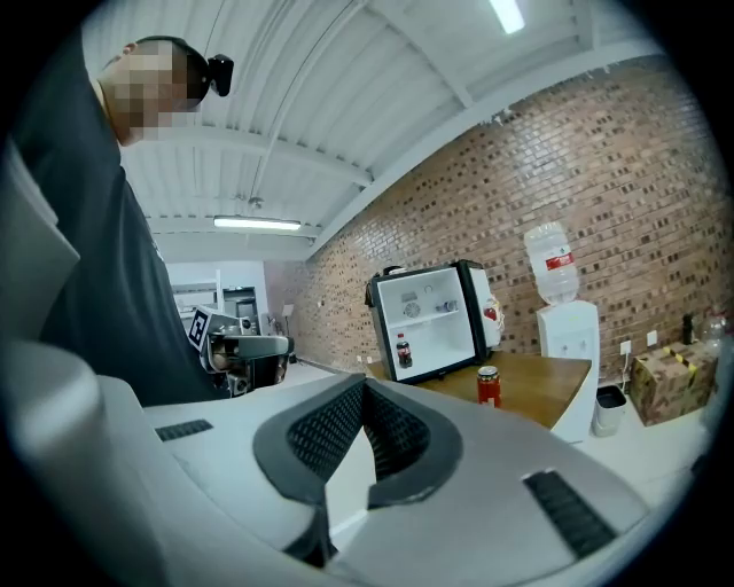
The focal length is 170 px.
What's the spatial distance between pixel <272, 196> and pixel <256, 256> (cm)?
It comes to 133.1 cm.
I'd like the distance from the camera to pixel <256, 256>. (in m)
Around 2.991 m.
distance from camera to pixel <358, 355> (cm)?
That's 262.7 cm.
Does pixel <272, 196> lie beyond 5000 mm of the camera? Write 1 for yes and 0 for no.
0
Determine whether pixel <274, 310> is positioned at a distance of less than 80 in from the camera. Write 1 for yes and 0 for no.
0
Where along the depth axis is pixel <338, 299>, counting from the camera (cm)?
292.6 cm from the camera.
